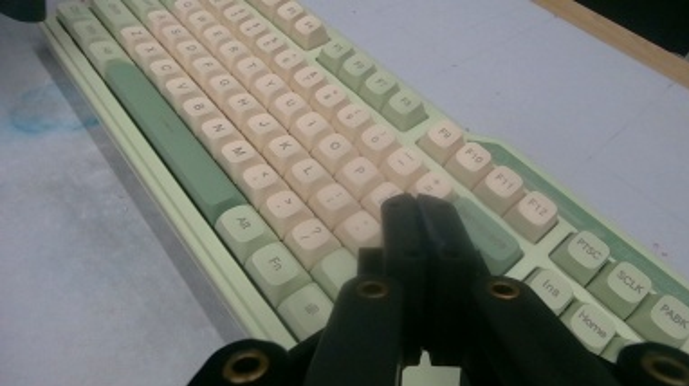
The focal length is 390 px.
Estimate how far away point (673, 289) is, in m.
0.165
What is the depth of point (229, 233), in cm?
15.7
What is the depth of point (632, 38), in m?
0.405
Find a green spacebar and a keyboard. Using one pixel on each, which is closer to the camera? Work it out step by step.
Green spacebar: pixel (213, 193), depth ≈ 16.7 cm
Keyboard: pixel (275, 134), depth ≈ 19.2 cm
Depths: 16.7 < 19.2
Closer: green spacebar
